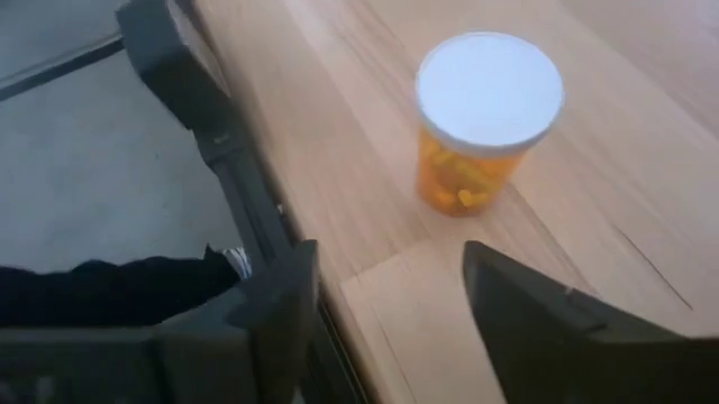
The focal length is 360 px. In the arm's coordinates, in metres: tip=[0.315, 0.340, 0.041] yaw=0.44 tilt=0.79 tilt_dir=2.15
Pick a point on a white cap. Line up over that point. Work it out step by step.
White cap: pixel (490, 90)
Spot straight below the gripper: (399, 288)
Offset right in the image: about 0.032 m
Offset up in the image: about 0.045 m
Image right, in the arm's axes = (cos(yaw), sin(yaw)) = (cos(0.44), sin(0.44)) = (0.905, 0.426)
Image up, in the arm's axes = (-sin(yaw), cos(yaw)) = (-0.426, 0.905)
Move = offset right * image right + offset up * image up = 0.032 * (0.905, 0.426) + 0.045 * (-0.426, 0.905) = (0.010, 0.054) m
Target = tip + move = (0.315, 0.340) + (0.010, 0.054) = (0.325, 0.394) m
Distance to move = sqrt(0.010^2 + 0.054^2) = 0.055 m
Lined up before the move (within 0.02 m)? 0.055 >= 0.02, so no
